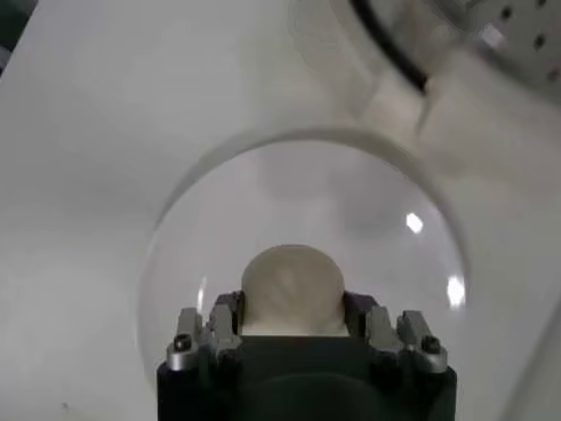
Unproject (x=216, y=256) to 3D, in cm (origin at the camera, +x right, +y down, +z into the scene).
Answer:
(-6.0, 4.3, 35.3)

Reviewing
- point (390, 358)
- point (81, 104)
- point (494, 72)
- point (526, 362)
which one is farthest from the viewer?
point (526, 362)

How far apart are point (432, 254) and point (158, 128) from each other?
28.8 centimetres

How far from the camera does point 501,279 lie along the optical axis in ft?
1.287

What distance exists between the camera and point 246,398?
0.130 m

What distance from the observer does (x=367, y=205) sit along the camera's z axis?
36.4cm

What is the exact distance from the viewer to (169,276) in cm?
34.4

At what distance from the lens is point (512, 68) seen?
17.5 centimetres

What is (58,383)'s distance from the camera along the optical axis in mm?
343

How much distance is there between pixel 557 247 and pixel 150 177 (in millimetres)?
420

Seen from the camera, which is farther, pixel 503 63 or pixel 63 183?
pixel 63 183

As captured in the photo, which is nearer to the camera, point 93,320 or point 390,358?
point 390,358

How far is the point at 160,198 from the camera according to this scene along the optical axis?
350 millimetres

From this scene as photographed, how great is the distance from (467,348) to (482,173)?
18.0cm

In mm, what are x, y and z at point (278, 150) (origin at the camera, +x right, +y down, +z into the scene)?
(-2, -54, 343)

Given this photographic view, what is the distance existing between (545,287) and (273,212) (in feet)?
0.984

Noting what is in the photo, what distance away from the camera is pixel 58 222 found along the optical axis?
340mm

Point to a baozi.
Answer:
[293,290]
